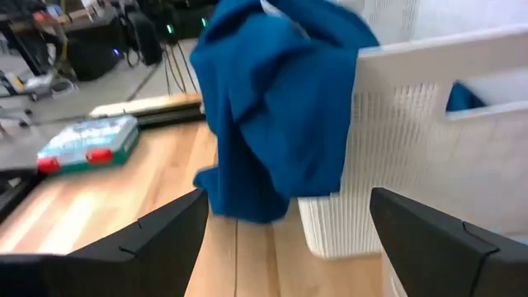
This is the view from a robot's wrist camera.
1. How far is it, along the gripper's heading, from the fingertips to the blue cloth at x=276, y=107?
5.1 centimetres
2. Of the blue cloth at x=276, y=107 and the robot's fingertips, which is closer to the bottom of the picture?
the robot's fingertips
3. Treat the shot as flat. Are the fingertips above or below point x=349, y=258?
above
